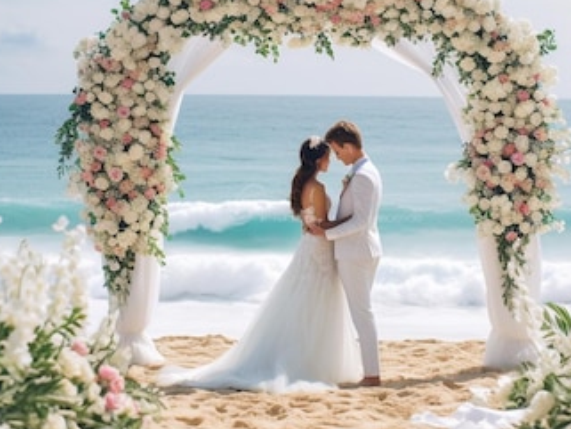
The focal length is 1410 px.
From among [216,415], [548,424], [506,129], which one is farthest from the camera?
[506,129]

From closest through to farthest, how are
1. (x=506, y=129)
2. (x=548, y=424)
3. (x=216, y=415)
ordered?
(x=548, y=424), (x=216, y=415), (x=506, y=129)

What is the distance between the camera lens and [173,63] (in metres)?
10.4

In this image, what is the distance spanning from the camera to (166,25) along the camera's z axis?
33.1 ft

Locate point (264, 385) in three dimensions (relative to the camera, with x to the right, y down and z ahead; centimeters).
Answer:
(-14, 112, 928)

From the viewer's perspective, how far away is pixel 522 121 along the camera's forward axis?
32.6 feet

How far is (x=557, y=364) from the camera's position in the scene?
6871 millimetres

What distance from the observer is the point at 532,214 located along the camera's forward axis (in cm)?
998

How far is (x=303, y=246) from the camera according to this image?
9.65 metres

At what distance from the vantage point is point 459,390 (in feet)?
30.6

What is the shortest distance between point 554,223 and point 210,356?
2.95m

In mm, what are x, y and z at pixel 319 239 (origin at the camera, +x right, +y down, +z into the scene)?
(230, 169, 9600)

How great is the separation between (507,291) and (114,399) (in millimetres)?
4390

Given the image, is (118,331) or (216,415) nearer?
(216,415)

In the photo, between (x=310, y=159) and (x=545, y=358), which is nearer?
(x=545, y=358)

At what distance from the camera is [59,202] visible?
94.7 feet

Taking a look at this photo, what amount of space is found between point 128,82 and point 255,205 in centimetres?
1505

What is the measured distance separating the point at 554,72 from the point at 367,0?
55.6 inches

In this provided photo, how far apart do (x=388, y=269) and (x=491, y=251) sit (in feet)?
29.2

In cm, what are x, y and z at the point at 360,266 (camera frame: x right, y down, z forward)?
(50, 35, 949)

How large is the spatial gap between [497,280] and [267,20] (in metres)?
2.49

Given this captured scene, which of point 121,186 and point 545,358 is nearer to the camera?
point 545,358

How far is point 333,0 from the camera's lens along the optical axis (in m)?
9.87
